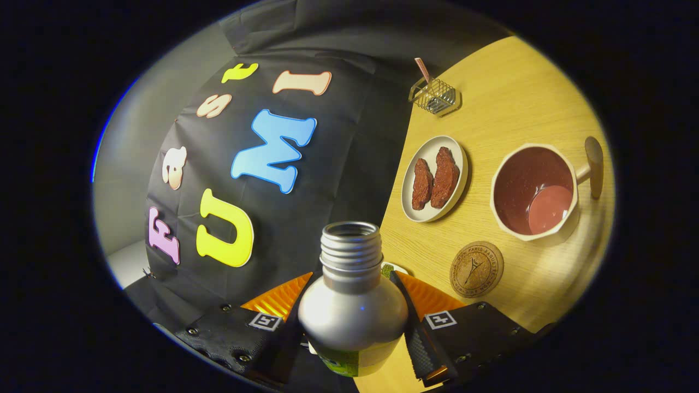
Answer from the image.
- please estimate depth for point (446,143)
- 13 inches
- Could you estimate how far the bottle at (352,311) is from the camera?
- 3 inches
